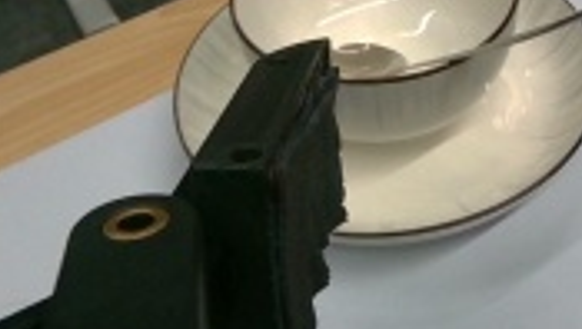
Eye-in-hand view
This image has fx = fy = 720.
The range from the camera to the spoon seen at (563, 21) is 30.3 centimetres.
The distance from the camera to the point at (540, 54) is 31.4 centimetres.
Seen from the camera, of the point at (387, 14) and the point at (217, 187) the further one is the point at (387, 14).
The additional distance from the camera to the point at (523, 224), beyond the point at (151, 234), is 20.5 centimetres.
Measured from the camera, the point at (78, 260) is 7.2 centimetres away.
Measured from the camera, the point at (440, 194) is 28.5 centimetres away.
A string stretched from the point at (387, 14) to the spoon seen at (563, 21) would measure 8.0 centimetres.
